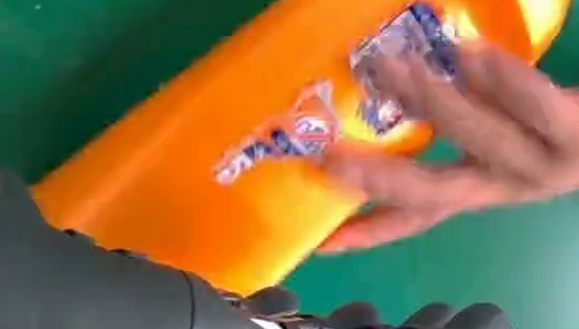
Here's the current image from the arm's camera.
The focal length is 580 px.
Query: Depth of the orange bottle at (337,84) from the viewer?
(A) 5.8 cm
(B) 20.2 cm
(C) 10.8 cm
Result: (B)
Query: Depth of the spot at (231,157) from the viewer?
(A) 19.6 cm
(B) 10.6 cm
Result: (A)
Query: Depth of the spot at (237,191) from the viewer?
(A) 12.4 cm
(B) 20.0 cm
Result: (B)
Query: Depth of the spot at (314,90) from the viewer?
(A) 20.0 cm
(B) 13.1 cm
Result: (A)
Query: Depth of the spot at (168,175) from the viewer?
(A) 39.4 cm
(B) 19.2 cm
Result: (B)
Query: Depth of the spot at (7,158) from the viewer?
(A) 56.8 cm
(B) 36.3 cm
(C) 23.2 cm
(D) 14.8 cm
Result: (C)
